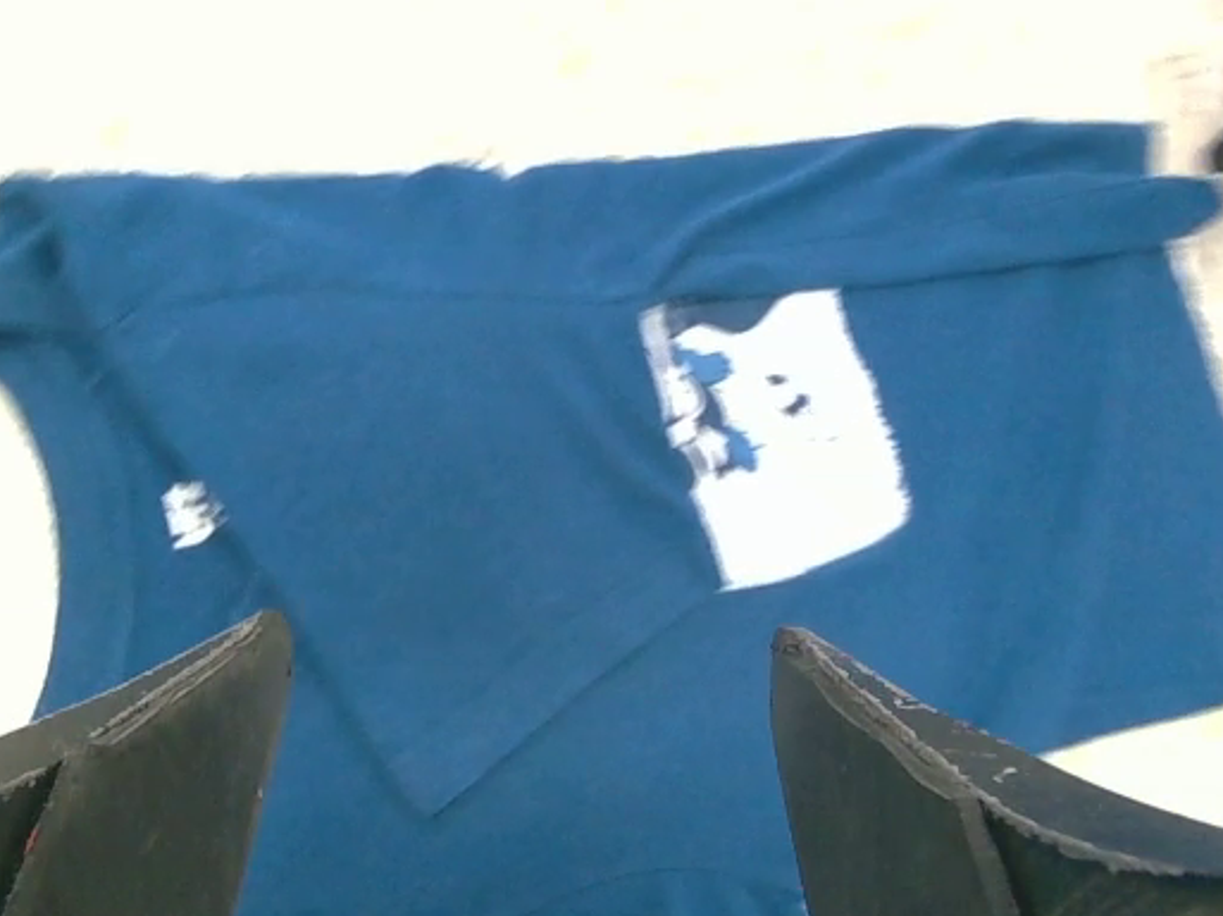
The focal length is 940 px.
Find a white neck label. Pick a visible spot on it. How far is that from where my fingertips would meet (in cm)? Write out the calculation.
Where the fingertips would meet: at (526, 644), depth ≈ 14.9 cm
White neck label: at (191, 511), depth ≈ 33.1 cm
Ahead = object depth − fingertip depth = 33.1 − 14.9 = 18.2 cm
Right of the fingertips ≈ -12.6 cm
Down from the fingertips ≈ -2.5 cm
Distance = √(ahead² + right² + down²) = √(18.2² + (-12.6)² + (-2.5)²) = 22.3 cm
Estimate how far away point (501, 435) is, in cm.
37.3
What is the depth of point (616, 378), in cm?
38.8
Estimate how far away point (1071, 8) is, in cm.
57.5
